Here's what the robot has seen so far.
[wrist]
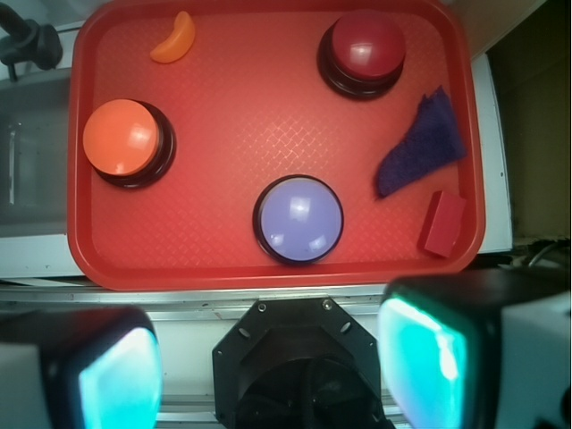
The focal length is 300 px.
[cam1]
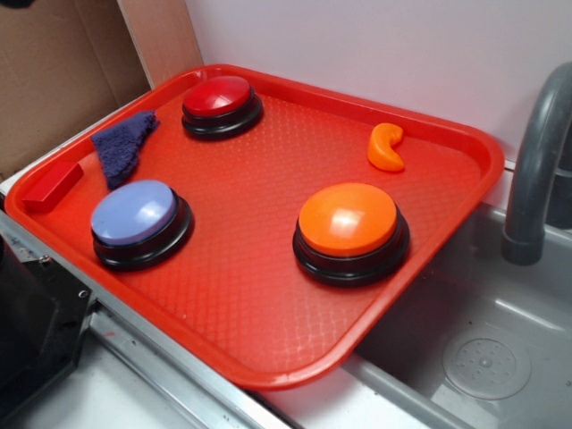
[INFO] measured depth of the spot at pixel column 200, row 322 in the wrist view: 0.282m
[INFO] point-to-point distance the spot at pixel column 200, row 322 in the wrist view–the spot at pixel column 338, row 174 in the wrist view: 0.196m
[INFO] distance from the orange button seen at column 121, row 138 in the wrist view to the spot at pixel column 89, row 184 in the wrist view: 0.066m
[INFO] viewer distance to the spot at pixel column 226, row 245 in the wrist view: 0.285m
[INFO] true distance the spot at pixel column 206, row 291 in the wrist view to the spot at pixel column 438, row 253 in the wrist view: 0.227m
